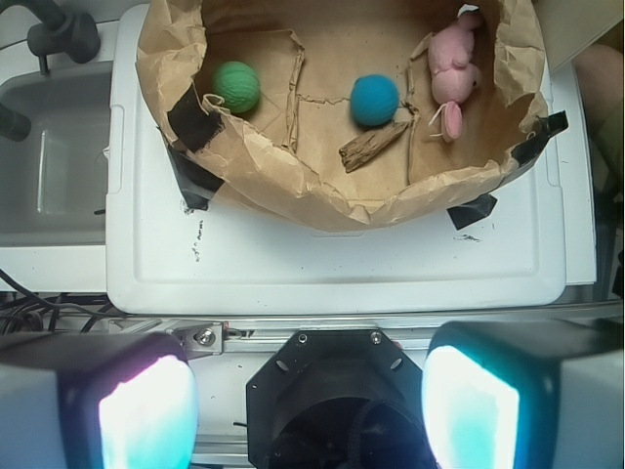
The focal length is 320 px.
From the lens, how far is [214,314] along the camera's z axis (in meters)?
0.280

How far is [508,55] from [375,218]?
5.44 inches

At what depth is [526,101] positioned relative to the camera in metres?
0.180

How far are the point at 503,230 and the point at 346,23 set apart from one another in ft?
0.769

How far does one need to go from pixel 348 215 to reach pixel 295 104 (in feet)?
0.523

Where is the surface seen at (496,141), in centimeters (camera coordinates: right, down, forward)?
(14.9, -7.3, 23.3)

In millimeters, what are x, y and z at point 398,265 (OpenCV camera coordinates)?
(88, 22, 276)

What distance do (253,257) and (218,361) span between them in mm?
95

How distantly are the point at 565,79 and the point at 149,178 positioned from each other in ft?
1.340

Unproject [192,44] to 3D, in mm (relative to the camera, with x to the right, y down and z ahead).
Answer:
(-63, -118, 189)

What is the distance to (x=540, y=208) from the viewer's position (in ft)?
0.913

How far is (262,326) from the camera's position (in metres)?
0.277

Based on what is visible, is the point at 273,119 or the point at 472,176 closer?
the point at 472,176

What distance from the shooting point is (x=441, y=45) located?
9.75 inches

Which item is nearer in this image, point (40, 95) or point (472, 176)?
point (472, 176)

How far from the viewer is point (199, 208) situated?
0.283m

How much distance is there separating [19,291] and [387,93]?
37.9cm

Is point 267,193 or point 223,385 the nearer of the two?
point 267,193

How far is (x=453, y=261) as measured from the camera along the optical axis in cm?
27.6

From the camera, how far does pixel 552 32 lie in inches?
10.15

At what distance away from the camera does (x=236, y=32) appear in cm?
28.8
